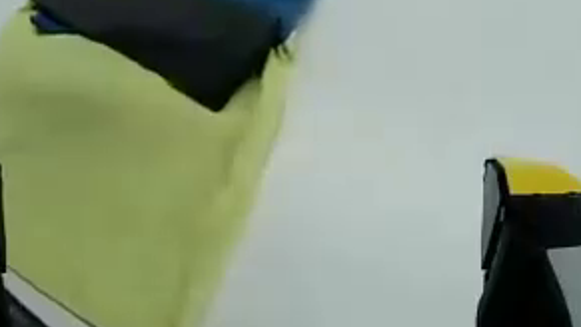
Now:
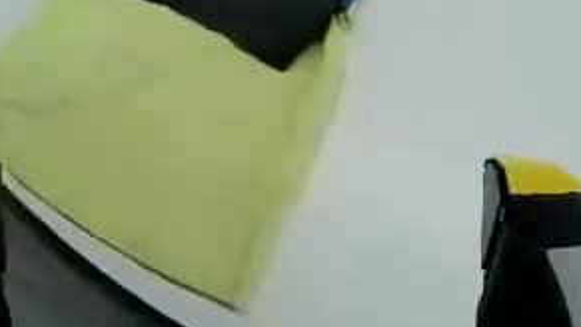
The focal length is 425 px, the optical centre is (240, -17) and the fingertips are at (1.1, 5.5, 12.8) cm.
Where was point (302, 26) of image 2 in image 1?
[241, 59]
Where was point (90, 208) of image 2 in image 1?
[27, 256]
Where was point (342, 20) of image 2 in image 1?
[281, 53]
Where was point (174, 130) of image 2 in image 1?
[107, 177]
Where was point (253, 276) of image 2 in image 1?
out of view
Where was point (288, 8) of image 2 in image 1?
[226, 41]
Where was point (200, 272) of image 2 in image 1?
[132, 325]
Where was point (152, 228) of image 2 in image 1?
[86, 278]
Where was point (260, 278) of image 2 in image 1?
out of view
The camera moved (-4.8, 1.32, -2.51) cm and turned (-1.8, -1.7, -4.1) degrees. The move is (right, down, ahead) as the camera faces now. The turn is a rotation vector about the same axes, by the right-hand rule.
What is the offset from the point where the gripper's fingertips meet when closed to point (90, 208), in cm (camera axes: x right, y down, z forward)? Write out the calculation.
Match in image 1: (27, 256)
Lens distortion: too large to triangulate
Estimated depth ~ 26.2 cm
Right of the camera ~ -10.8 cm
Down from the camera ~ 16.3 cm
From the fingertips = (right, down, depth) - fingertips = (-10.8, 16.3, 26.2) - (1.1, 5.5, 12.8) = (-11.9, 10.8, 13.4) cm
Between the fingers? no
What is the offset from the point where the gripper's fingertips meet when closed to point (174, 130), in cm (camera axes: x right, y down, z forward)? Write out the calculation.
Match in image 1: (107, 177)
Lens distortion: too large to triangulate
Estimated depth ~ 30.6 cm
Right of the camera ~ -5.0 cm
Down from the camera ~ 11.2 cm
From the fingertips = (right, down, depth) - fingertips = (-5.0, 11.2, 30.6) - (1.1, 5.5, 12.8) = (-6.1, 5.7, 17.8) cm
Between the fingers? no
